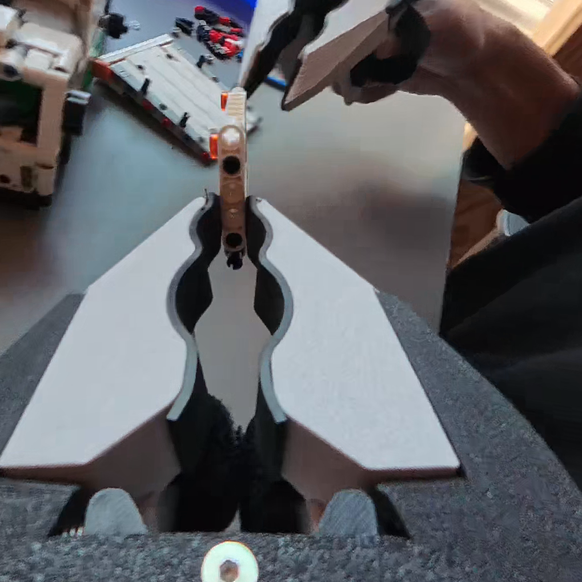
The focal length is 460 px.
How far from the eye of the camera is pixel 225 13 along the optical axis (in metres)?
0.417

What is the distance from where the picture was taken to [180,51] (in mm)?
313

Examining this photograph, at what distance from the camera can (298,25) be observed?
23.2 cm

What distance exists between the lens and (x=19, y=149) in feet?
0.556

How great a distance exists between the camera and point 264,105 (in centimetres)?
35.2

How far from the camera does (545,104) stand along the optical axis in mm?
326

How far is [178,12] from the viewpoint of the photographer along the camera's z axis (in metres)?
0.377

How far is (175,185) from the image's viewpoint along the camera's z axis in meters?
0.257

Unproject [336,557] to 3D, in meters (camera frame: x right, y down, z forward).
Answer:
(0.004, 0.029, 0.055)

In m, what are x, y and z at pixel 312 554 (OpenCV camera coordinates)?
(0.002, 0.029, 0.055)

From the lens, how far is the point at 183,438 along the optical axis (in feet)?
0.234
